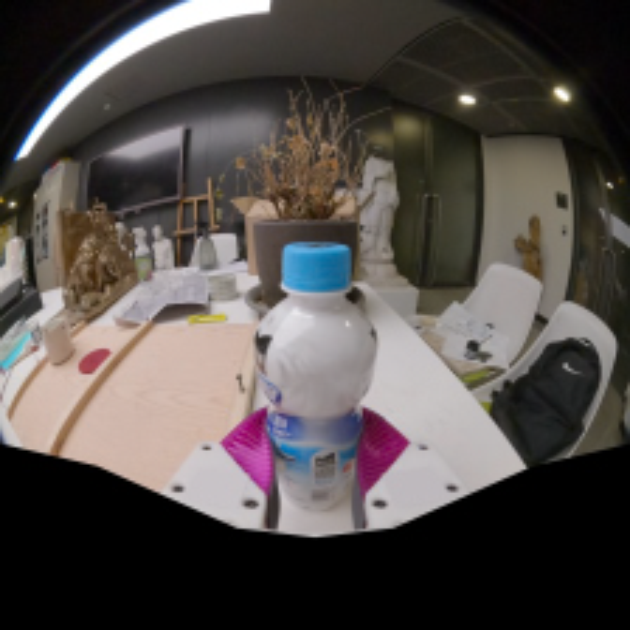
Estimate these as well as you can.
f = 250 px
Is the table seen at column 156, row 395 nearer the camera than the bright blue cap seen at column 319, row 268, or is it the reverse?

The bright blue cap is nearer.

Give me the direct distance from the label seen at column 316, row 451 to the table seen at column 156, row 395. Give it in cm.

Straight line: 28.6cm.

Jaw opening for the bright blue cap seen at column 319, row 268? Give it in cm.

1.8cm or so.

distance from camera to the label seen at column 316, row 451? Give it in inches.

4.0in or so.

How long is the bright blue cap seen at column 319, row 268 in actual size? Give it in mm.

Estimated 26mm.

